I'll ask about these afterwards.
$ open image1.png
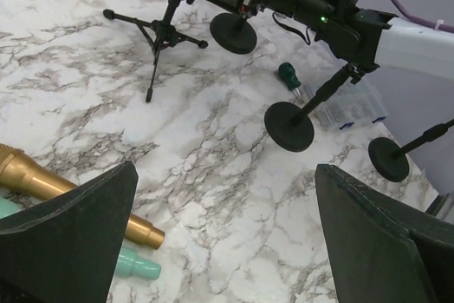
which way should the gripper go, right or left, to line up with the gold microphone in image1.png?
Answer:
left
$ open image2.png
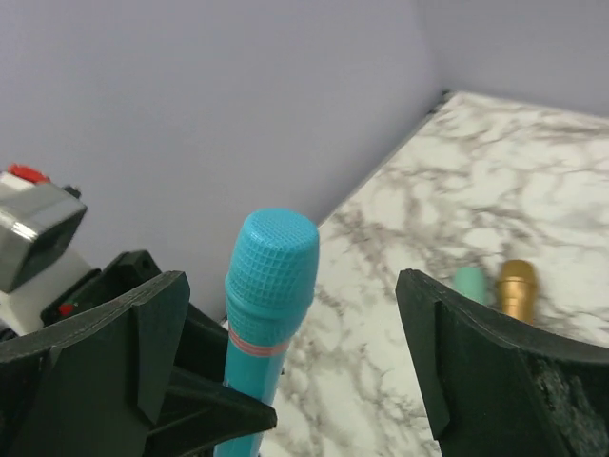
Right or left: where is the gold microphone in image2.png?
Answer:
right
